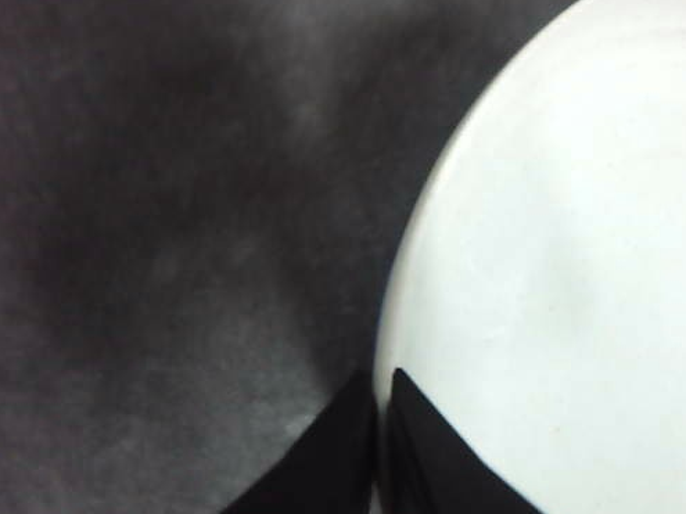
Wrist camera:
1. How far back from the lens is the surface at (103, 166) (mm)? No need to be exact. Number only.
172
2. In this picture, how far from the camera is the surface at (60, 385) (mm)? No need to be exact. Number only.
165
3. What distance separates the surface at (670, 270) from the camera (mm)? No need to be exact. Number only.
169
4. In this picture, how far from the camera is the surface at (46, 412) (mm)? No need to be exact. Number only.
163
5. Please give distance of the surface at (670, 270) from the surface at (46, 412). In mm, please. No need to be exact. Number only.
167
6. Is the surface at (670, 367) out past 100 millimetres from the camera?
yes
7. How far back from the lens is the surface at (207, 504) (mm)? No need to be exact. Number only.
171
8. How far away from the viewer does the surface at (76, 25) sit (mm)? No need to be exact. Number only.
174
